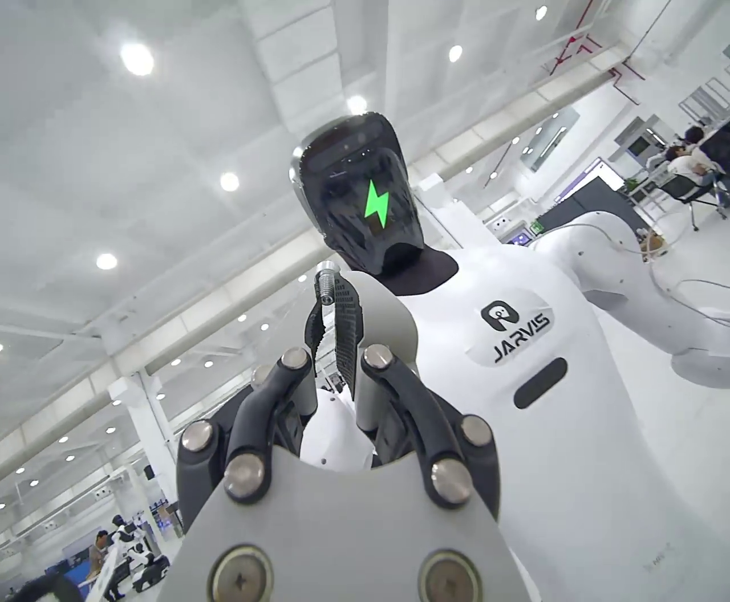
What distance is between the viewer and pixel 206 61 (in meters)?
2.549

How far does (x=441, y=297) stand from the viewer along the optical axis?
12.75 inches

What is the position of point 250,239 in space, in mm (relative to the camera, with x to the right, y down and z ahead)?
(-1728, -909, 4802)

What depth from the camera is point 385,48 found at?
3.208m

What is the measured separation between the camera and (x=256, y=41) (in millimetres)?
2586

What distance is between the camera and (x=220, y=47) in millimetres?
2508

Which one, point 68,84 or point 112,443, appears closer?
point 68,84

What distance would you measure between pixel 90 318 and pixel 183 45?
14.061 ft

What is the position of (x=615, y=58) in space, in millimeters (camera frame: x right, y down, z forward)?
(4835, -4212, 4220)

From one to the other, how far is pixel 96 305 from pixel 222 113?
3.593 metres

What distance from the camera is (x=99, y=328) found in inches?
177.54

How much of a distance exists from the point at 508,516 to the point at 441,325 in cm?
19.3

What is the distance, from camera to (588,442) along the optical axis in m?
0.256

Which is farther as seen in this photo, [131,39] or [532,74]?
[532,74]

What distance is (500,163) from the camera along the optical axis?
251.17 inches

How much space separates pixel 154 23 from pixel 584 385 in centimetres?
353.4

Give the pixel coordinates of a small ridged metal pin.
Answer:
(327, 284)

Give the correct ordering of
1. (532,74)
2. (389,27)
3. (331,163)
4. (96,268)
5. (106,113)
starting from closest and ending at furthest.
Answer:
(331,163) → (106,113) → (389,27) → (96,268) → (532,74)
